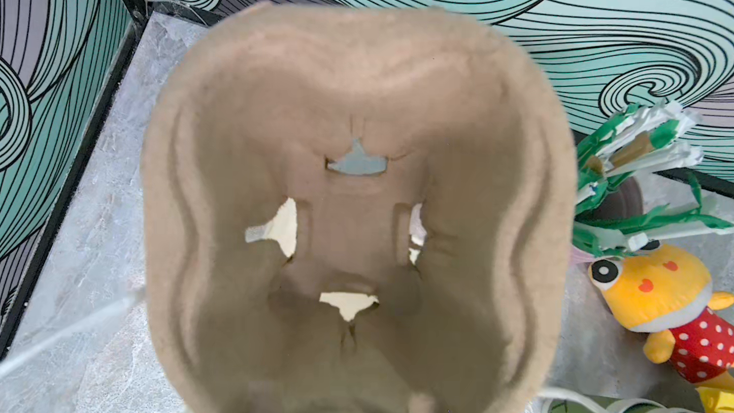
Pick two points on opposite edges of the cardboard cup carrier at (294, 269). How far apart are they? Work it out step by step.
Real span ≈ 10.3 cm
Edge pixels: (144, 269), (566, 269)
Span in the image = 566 − 144 = 422 px
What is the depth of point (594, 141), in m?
0.282
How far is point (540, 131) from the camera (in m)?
0.078
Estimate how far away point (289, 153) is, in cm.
11.3
